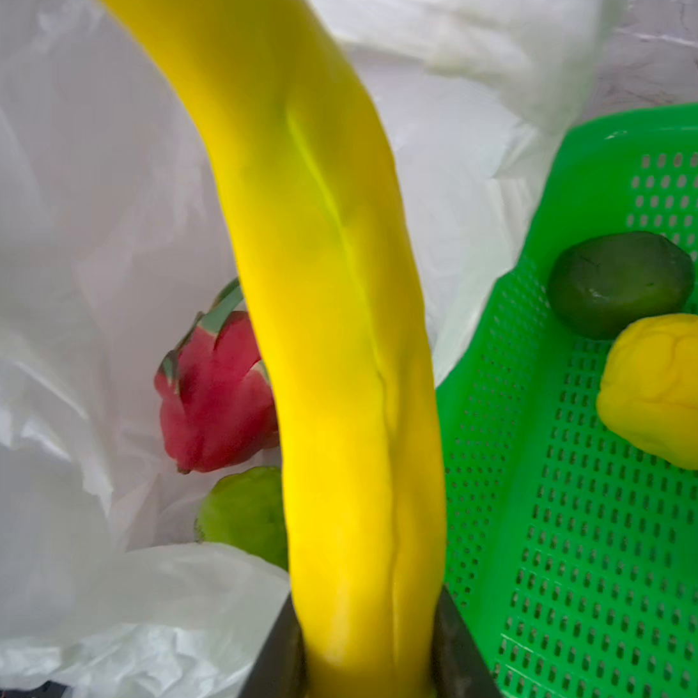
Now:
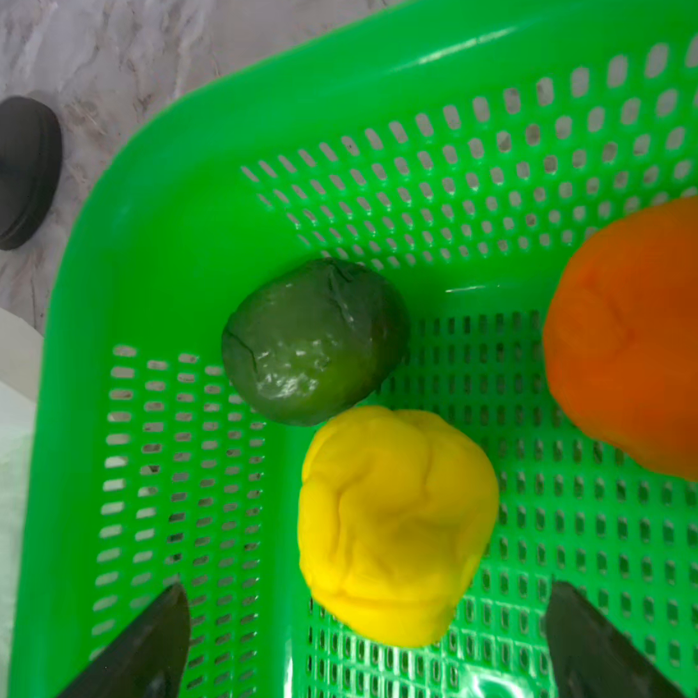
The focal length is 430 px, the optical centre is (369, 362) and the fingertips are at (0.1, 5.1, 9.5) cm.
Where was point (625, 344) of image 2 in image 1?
out of view
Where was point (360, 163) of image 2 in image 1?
out of view
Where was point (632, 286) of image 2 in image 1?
out of view
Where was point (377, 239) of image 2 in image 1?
[684, 231]
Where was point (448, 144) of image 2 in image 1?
out of view
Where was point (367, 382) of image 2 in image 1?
[667, 309]
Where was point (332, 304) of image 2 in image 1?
[663, 252]
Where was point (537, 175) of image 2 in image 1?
out of view
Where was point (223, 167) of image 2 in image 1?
[635, 151]
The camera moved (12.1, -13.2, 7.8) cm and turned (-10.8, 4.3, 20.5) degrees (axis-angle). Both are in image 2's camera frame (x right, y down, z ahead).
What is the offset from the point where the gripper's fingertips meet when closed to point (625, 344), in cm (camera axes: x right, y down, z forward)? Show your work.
Match in image 1: out of view, so can't triangulate
Estimated depth ≈ 10.8 cm
Right of the camera = (x − centre x) × depth ÷ focal length = (625 − 369) × 10.8 ÷ 430 = 6.4 cm
Down from the camera = (y − centre y) × depth ÷ focal length = (344 − 362) × 10.8 ÷ 430 = -0.5 cm
From the fingertips = (right, down, depth) − fingertips = (6.4, -0.5, 10.8) − (0.1, 5.1, 9.5) = (6.3, -5.6, 1.3) cm
If I closed now, would that point be between the fingertips? no
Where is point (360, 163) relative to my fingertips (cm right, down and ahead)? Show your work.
Match in image 1: out of view, so can't triangulate
Estimated depth ≈ 12.7 cm
Right of the camera ≈ -0.3 cm
Down from the camera ≈ -5.5 cm
From the fingertips = (right, down, depth) − fingertips = (-0.3, -5.5, 12.7) − (0.1, 5.1, 9.5) = (-0.4, -10.6, 3.2) cm
If I closed now, would that point be between the fingertips? no
